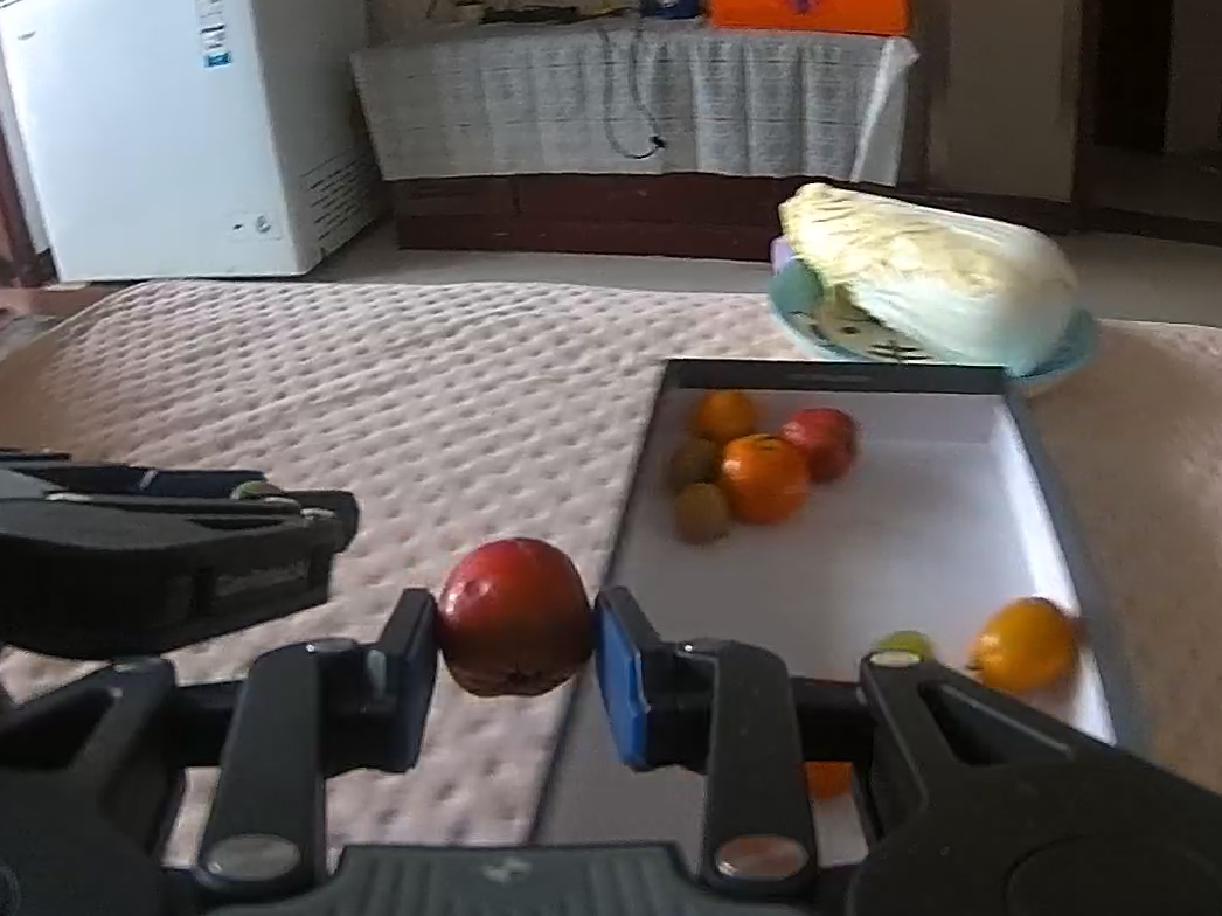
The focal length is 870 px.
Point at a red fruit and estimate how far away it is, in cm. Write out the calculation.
Location: (512, 603)
Opposite edges: (515, 539), (515, 694)
Size in pixels = 694 − 539 = 155 px
Real size ≈ 2.7 cm
Depth = focal length × real size / size in pixels = 870 × 2.7 / 155 = 15.2 cm
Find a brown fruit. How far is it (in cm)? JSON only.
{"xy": [701, 507], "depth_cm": 35.7}
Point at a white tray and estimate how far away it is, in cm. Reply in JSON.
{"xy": [948, 518], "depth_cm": 35.0}
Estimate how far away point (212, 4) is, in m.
1.689
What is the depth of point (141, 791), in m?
0.070
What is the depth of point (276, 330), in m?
0.616
